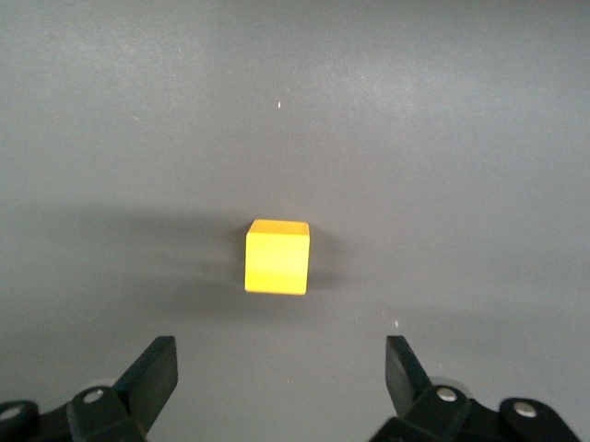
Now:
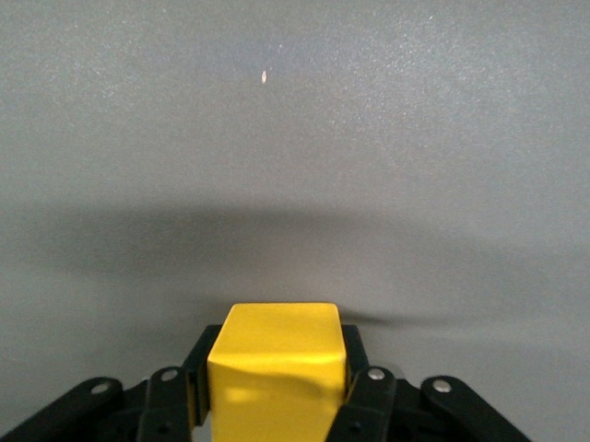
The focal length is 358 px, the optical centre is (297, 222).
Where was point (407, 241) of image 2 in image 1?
[351, 189]
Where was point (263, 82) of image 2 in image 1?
[278, 107]
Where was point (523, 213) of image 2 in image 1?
[411, 175]
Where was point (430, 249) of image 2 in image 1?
[363, 193]
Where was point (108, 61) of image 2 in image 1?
[200, 95]
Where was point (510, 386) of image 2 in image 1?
[407, 268]
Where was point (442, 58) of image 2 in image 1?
[368, 96]
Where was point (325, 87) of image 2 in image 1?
[310, 110]
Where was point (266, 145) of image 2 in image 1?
[280, 139]
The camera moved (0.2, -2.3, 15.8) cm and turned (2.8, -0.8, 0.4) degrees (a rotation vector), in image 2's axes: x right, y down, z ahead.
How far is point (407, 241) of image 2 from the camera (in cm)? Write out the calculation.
Same point in image 1: (351, 189)
Lens distortion: small
With the camera's turn undone = (351, 189) rotated by (-2.8, 0.8, -0.4) degrees = (356, 206)
Parallax in x = 356 − 407 = -51 px
Pixels from centre = 356 − 297 = 59 px
Depth = (focal length × move right − pixels from centre × move ahead) ÷ parallax = (358 × 0.2 − 59 × 15.8) ÷ (-51) = (71.6 − 932.2) ÷ (-51) = -860.6 ÷ (-51) = 16.9 cm
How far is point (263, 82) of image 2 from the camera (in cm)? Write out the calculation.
Same point in image 1: (278, 107)
Lens distortion: small
With the camera's turn undone = (278, 107) rotated by (-2.8, 0.8, -0.4) degrees = (283, 126)
Parallax in y = 126 − 82 = 44 px
Pixels from centre = 126 − 222 = -96 px
Depth = (focal length × move down − pixels from centre × move ahead) ÷ parallax = (358 × (-2.3) − (-96) × 15.8) ÷ 44 = (-823.4 − (-1516.8)) ÷ 44 = 693.4 ÷ 44 = 15.8 cm
